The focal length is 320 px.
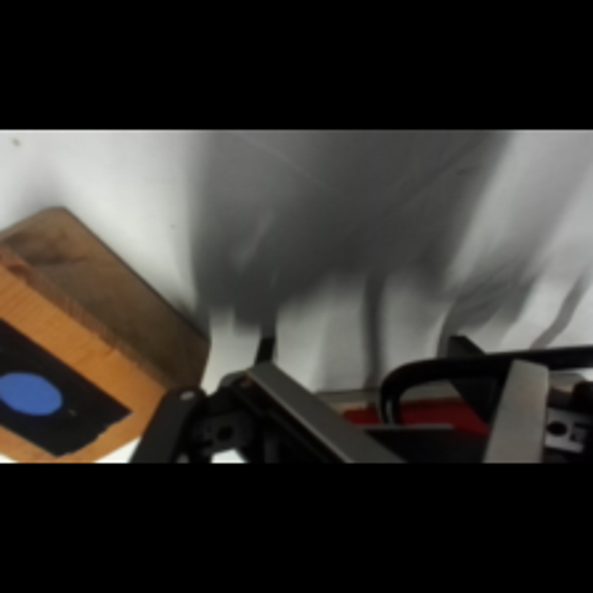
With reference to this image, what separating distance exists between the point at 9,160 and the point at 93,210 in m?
0.030

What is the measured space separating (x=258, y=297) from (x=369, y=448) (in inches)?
3.60

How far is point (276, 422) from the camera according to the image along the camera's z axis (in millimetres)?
89

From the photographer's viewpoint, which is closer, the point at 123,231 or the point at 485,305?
the point at 123,231

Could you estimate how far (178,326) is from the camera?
147 millimetres

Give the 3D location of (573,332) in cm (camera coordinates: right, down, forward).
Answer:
(14.2, 1.6, 16.5)

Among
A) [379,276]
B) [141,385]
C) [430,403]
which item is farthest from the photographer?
[430,403]

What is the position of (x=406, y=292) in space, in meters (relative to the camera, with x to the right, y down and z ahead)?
(0.051, -0.004, 0.150)

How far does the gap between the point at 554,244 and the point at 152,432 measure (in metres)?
0.172

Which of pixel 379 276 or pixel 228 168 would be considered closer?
pixel 228 168

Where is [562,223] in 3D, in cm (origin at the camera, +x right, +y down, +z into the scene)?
(11.2, -3.3, 13.6)

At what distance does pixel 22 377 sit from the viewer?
11.9cm

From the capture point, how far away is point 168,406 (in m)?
0.095

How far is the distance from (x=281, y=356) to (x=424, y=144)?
11.4cm

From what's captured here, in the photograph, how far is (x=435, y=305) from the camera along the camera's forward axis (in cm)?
15.5

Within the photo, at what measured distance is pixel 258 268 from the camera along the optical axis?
5.57 inches

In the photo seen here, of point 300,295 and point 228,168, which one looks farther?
point 300,295

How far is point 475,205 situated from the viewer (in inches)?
5.13

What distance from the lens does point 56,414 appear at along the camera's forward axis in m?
0.129

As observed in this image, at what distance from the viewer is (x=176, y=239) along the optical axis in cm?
13.3

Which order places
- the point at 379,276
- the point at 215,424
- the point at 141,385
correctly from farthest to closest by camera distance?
the point at 379,276
the point at 141,385
the point at 215,424

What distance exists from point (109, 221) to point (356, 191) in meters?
0.099

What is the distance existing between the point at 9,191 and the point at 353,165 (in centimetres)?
13.1
